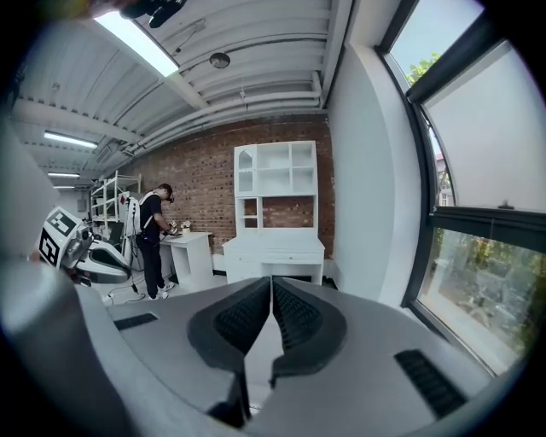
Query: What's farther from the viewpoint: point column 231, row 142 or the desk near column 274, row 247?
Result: point column 231, row 142
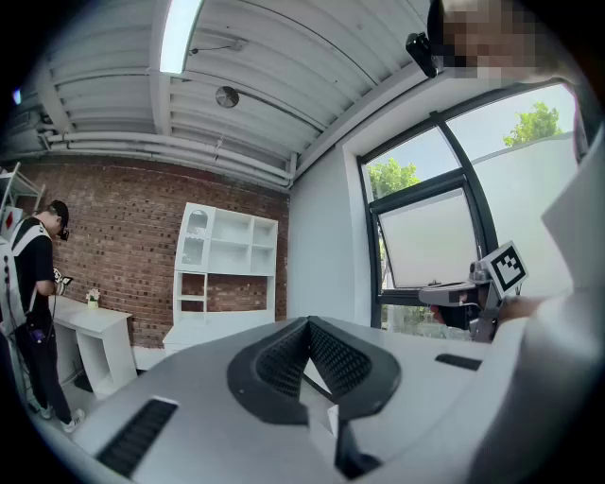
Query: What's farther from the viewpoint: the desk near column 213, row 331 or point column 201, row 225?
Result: point column 201, row 225
